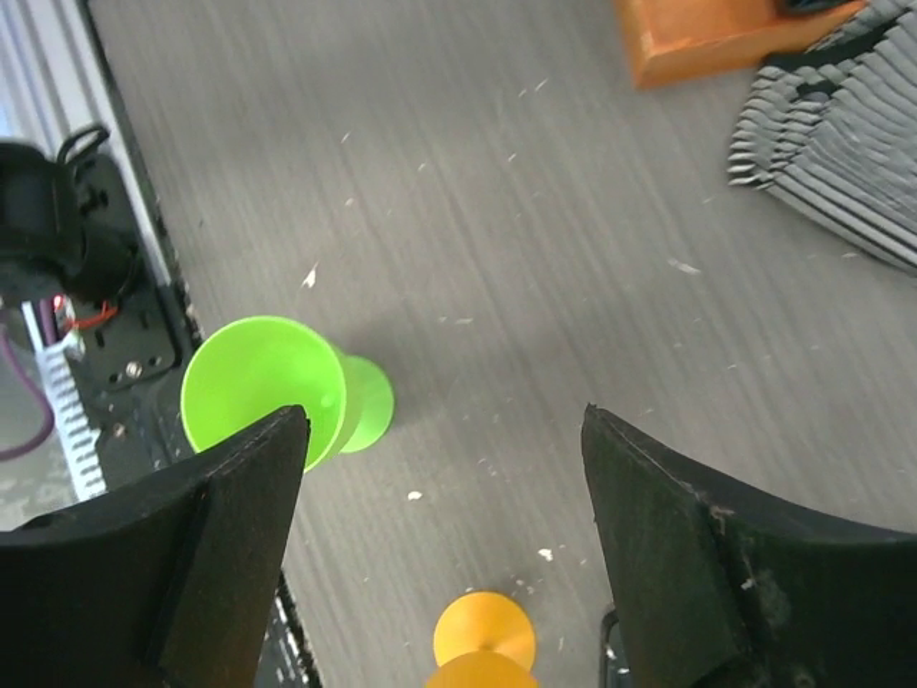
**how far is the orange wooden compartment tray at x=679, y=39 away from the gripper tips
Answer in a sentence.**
The orange wooden compartment tray lies roughly 389mm from the fingertips.

